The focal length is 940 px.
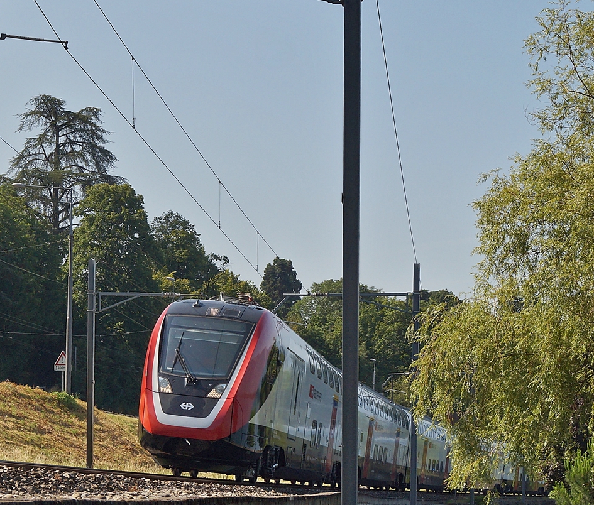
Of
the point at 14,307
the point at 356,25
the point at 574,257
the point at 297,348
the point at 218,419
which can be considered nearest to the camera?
the point at 356,25

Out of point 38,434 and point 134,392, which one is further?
point 134,392

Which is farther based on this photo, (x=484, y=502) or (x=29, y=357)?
(x=29, y=357)

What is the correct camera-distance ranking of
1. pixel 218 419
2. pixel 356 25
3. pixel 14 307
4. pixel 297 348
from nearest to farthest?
pixel 356 25 < pixel 218 419 < pixel 297 348 < pixel 14 307

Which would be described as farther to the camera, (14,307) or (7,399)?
(14,307)

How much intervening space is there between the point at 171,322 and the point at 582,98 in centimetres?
891

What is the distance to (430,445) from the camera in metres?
48.2

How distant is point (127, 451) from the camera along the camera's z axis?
41.0m

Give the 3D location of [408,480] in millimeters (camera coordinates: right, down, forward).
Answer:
(5631, 11568, 47886)

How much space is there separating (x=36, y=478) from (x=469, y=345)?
359 inches

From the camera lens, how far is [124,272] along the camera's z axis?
7049 centimetres

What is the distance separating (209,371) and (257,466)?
2344mm

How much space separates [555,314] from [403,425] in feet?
101

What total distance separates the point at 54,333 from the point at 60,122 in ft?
69.4

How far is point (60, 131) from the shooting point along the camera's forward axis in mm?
79284

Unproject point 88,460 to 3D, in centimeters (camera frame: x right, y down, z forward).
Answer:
(-637, 636, 2872)

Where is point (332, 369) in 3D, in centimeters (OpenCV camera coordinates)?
(110, 368, 2964)

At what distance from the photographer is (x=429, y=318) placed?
1926 centimetres

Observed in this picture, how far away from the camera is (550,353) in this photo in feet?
49.4

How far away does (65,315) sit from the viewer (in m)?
69.2

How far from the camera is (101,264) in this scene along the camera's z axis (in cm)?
7009

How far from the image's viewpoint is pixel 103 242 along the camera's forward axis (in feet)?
233

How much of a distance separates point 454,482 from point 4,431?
21.1m
